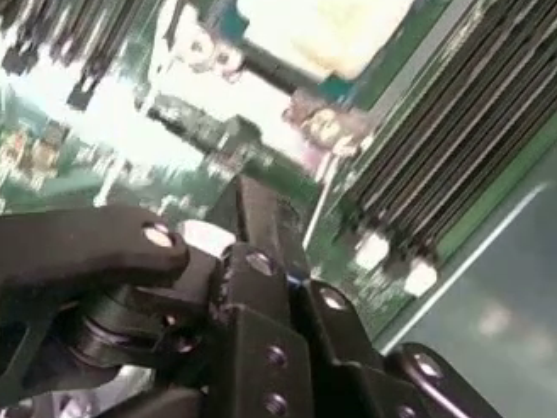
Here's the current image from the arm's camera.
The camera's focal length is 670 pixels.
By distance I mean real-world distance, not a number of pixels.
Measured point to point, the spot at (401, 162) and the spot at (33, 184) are 12.5cm apart.
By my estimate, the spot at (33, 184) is 22.5cm from the camera.
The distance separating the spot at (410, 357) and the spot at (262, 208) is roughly 5.0cm.
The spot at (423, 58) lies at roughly 21.4cm from the camera.
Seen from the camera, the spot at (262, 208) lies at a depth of 15.5cm.
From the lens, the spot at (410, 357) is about 12.2cm away.
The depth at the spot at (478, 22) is 21.1cm.
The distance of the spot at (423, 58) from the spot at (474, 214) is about 6.0cm.
